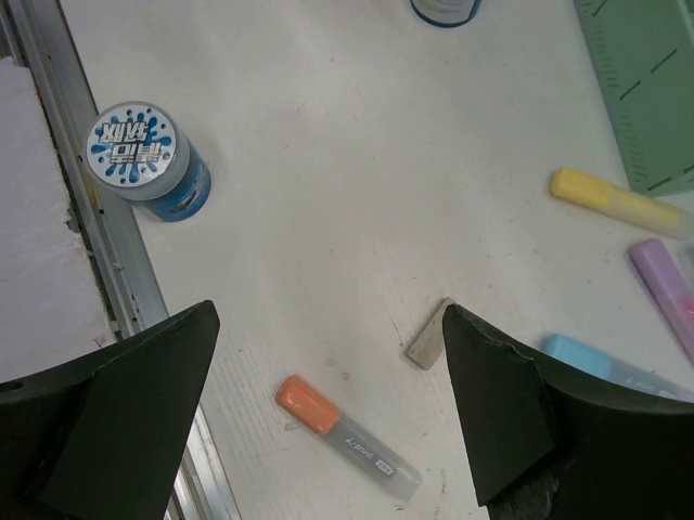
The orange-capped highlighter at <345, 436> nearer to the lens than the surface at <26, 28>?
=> yes
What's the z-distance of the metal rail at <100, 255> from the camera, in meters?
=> About 0.334 meters.
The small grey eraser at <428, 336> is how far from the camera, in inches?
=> Around 12.3 inches.
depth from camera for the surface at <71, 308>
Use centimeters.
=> Maybe 32.0 centimeters.
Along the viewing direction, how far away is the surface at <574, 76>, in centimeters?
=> I'd estimate 36.9 centimeters.
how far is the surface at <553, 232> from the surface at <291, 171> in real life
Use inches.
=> 8.6 inches
